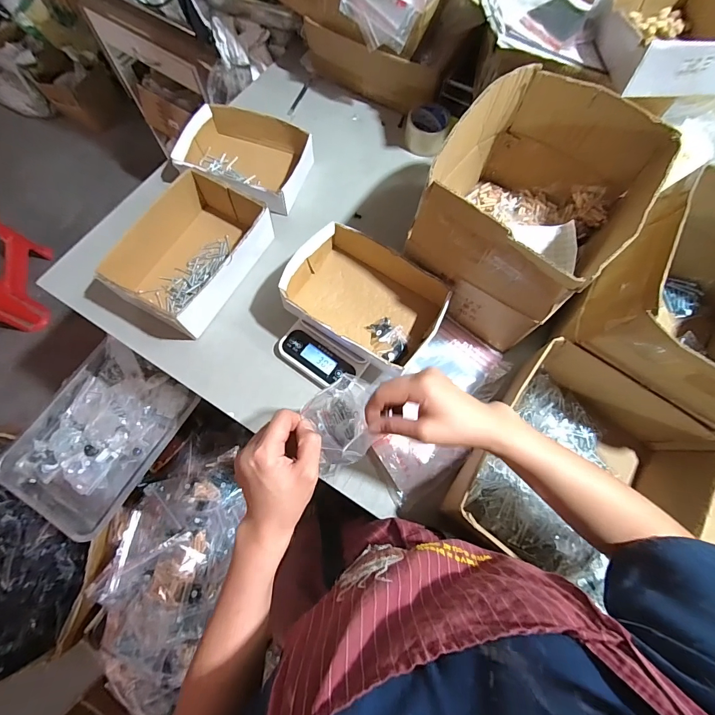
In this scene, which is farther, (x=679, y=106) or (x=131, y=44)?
(x=131, y=44)

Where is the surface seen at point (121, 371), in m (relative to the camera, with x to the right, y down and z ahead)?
(-0.571, 0.034, 0.887)

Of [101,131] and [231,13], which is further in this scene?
[101,131]

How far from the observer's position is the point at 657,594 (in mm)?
296

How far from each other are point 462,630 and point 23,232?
2.086 metres

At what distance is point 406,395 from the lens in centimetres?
37.0

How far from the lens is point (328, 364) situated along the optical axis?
2.038ft

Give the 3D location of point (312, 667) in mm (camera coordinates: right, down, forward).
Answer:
(-32, 219, 263)

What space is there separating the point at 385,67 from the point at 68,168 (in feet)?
5.537

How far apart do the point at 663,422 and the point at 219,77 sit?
48.50 inches

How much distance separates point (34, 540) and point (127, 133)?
165.6 centimetres

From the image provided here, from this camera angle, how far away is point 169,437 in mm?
827

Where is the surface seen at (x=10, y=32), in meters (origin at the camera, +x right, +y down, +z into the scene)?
(-1.696, -1.591, 1.772)

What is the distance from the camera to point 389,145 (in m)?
0.798

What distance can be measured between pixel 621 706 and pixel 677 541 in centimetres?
20.9

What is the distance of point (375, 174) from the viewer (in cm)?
76.8

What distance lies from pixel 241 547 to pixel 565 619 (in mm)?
281

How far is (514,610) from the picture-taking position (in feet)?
0.856

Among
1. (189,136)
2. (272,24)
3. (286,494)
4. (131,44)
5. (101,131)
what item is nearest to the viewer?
(286,494)

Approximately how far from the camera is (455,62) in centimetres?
72.3

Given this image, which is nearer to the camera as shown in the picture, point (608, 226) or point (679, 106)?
point (608, 226)

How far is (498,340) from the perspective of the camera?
645 millimetres

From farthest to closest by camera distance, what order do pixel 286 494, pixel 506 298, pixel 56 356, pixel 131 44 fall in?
pixel 56 356 > pixel 131 44 > pixel 506 298 > pixel 286 494
